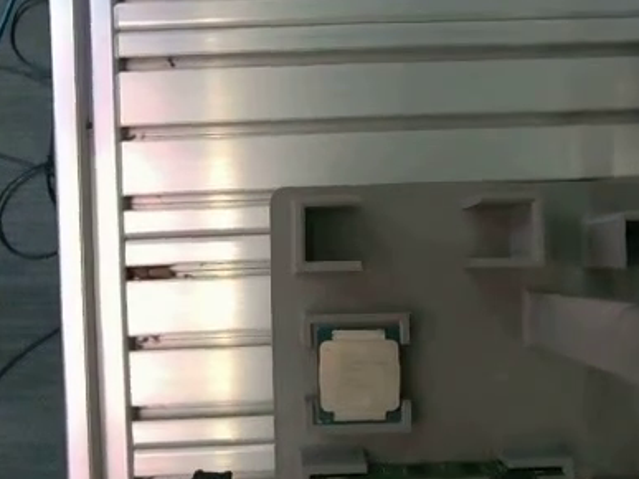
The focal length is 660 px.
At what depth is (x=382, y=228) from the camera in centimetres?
36.7

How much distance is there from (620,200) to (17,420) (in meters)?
1.146

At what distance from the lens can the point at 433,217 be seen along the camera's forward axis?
36.8 cm

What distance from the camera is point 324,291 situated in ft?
1.199

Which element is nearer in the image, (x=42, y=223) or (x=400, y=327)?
(x=400, y=327)

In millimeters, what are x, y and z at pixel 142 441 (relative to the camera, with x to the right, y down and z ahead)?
(-100, 115, 369)

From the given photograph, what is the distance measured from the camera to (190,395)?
1.212ft

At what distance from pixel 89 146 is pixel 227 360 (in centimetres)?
14.6

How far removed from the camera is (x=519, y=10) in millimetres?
377

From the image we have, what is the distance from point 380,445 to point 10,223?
1.028 meters

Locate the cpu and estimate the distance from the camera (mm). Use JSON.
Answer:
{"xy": [359, 374], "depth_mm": 350}

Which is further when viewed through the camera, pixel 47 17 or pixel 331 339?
pixel 47 17

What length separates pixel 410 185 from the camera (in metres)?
0.368

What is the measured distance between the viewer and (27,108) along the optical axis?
3.907ft

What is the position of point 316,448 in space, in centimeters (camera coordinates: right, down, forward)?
(-0.2, 11.6, 36.2)

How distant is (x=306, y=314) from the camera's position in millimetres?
360

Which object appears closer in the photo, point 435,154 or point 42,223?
point 435,154

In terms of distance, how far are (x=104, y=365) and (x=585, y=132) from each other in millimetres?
306
